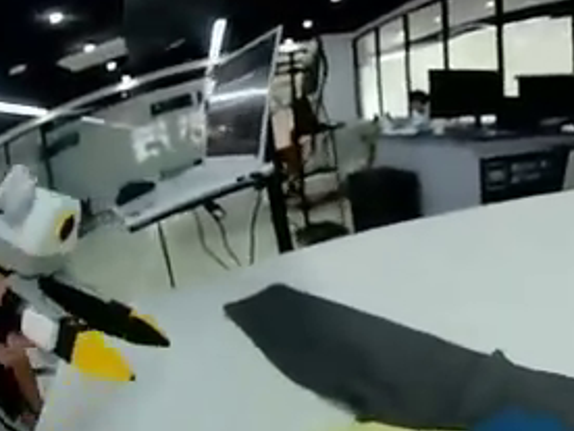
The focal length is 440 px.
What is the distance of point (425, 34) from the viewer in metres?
5.190

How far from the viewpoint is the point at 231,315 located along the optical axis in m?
0.512

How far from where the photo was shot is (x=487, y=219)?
679 mm

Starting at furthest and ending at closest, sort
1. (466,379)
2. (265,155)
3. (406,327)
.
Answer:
1. (265,155)
2. (406,327)
3. (466,379)

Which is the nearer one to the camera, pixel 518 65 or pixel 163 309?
pixel 163 309

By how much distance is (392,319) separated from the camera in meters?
0.411

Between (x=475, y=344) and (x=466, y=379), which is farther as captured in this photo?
(x=475, y=344)

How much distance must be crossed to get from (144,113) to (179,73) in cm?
74.1

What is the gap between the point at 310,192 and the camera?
457.7 cm

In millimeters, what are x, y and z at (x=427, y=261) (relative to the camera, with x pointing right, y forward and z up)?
(179, 539, -58)

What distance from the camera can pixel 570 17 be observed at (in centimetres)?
306.4

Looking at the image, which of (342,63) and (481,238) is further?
(342,63)

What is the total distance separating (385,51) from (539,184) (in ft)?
15.100

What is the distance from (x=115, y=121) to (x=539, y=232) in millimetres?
6489

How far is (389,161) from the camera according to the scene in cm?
289.6

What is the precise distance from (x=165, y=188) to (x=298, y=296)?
499 mm

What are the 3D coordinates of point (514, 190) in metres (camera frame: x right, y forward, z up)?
(1.171, 2.109, 0.170)

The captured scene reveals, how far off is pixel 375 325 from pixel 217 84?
2.566 feet

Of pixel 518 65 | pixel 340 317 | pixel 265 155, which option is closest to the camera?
pixel 340 317

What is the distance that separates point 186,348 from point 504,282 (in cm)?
36.0

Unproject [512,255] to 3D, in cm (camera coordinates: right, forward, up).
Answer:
(28.5, 50.7, -4.4)

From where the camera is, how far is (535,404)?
0.762 feet

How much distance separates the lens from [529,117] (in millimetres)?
2554
